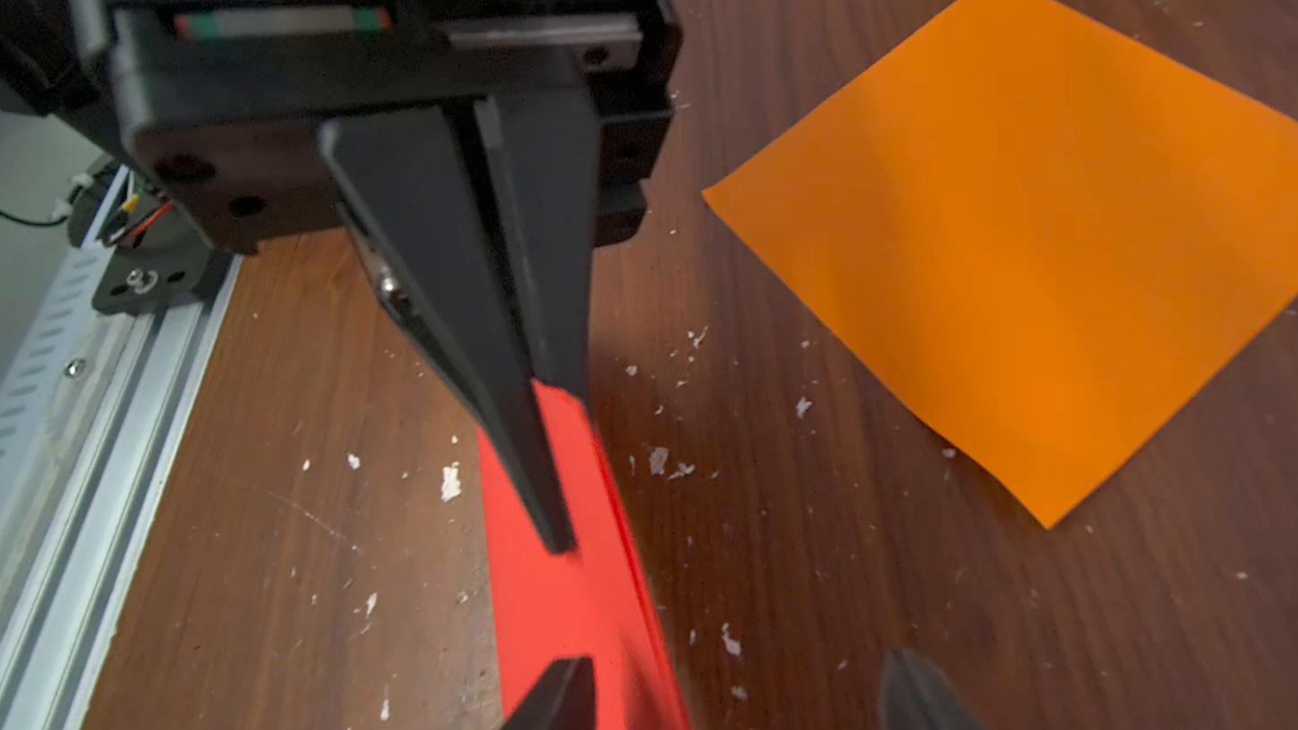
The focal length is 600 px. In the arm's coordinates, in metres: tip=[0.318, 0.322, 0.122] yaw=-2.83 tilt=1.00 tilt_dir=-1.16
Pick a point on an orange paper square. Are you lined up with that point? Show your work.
Orange paper square: at (1052, 231)
Where the gripper would land if lowered straight down: (769, 709)
Offset right in the picture: about 0.120 m
Offset up in the picture: about 0.157 m
Picture right, in the arm's axes = (cos(yaw), sin(yaw)) = (cos(-2.83), sin(-2.83)) = (-0.952, -0.307)
Picture up, in the arm's axes = (-sin(yaw), cos(yaw)) = (0.307, -0.952)
Move = offset right * picture right + offset up * picture up = 0.120 * (-0.952, -0.307) + 0.157 * (0.307, -0.952) = (-0.066, -0.186) m
New position = tip + move = (0.318, 0.322) + (-0.066, -0.186) = (0.252, 0.136) m
Distance to move = sqrt((-0.066)^2 + (-0.186)^2) = 0.197 m
Lined up (within 0.02 m)? 0.197 >= 0.02, so no
